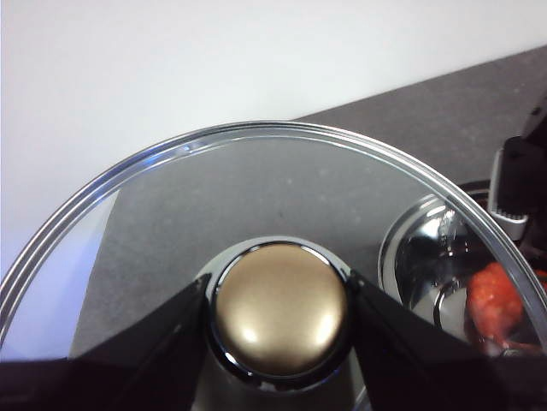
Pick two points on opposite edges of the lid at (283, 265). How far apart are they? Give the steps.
Real size: about 22.3 cm
Endpoints: (12, 265), (529, 265)
Size in the image = 529 - 12 = 517 px
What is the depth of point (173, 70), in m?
0.756
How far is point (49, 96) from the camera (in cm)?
75.3
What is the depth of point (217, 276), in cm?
11.1
